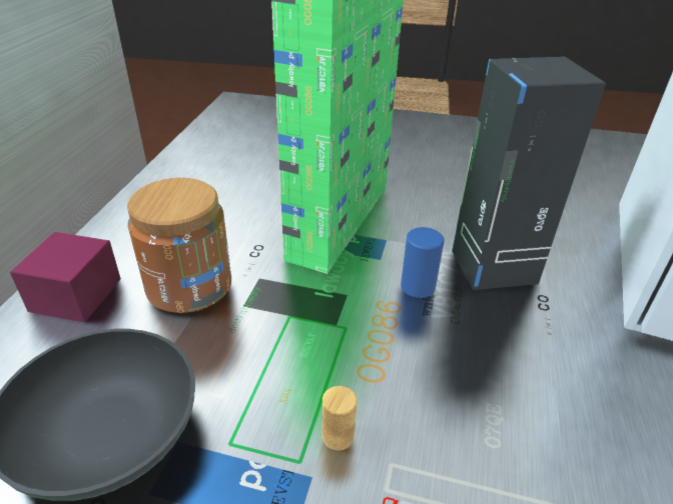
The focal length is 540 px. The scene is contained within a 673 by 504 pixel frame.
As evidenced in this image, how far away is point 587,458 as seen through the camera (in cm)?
39.0

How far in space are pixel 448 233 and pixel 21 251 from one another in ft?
1.998

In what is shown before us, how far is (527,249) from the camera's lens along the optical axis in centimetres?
51.1

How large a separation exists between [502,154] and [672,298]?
7.35 inches

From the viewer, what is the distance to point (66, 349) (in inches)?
16.41

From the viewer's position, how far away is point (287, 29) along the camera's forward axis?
41.6cm

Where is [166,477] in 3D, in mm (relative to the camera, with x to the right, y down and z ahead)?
(-117, 156, 369)

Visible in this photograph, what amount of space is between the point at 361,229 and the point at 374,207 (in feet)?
0.165

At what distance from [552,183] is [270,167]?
0.382 metres

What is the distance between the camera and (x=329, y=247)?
533 millimetres

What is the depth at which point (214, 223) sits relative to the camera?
1.526ft

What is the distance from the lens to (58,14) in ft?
2.559

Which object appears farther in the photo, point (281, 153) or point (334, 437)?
point (281, 153)

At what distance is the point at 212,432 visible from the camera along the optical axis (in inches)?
15.67

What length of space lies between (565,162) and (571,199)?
0.796 feet

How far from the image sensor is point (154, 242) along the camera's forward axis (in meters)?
0.444

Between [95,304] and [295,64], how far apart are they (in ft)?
0.935

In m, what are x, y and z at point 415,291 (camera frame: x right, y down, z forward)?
(0.076, 0.038, 0.517)

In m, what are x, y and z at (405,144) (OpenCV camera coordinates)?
(0.101, -0.159, 0.790)
